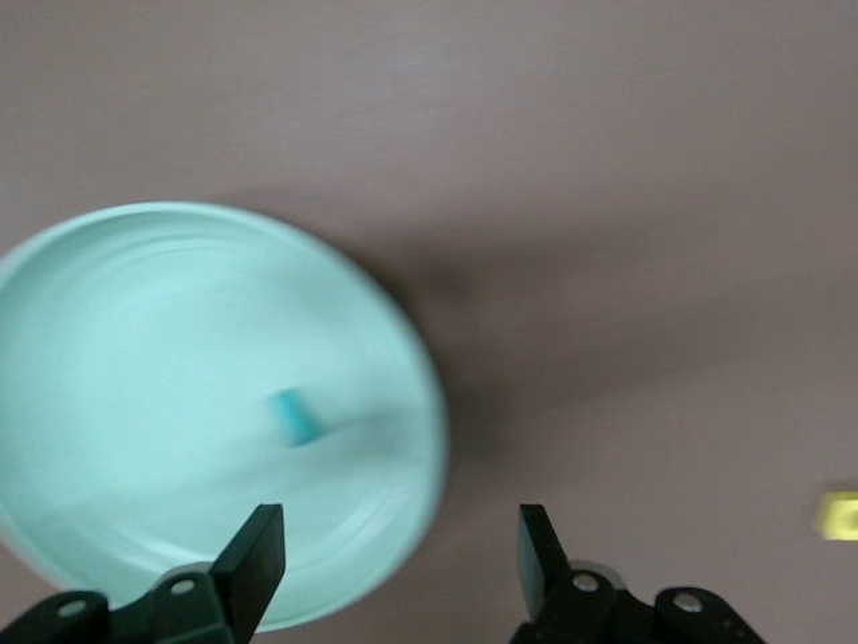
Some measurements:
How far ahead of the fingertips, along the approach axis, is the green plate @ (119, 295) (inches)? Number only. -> 2.2
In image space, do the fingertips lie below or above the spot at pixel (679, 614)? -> above
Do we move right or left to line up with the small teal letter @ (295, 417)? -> left
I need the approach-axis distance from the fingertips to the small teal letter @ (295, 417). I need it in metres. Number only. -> 0.066
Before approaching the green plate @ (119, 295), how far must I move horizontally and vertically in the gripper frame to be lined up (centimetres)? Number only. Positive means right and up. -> [-12.0, 7.1]
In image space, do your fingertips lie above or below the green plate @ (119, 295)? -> below
